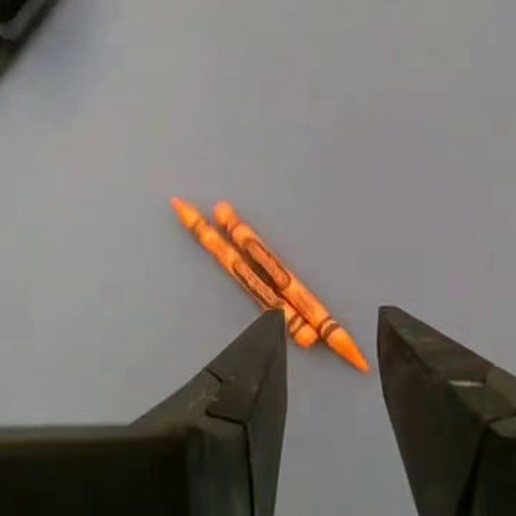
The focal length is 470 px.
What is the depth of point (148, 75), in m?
0.25
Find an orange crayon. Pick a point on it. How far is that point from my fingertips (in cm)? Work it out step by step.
Where the fingertips would meet: pixel (331, 338), depth ≈ 10.9 cm
Orange crayon: pixel (288, 284), depth ≈ 19.4 cm
Forward = object depth − fingertip depth = 19.4 − 10.9 = 8.5 cm
Right of the fingertips ≈ -0.9 cm
Down from the fingertips ≈ -0.8 cm
Distance = √(forward² + right² + down²) = √(8.5² + (-0.9)² + (-0.8)²) = 8.6 cm
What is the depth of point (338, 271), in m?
0.20
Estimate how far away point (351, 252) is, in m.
0.20
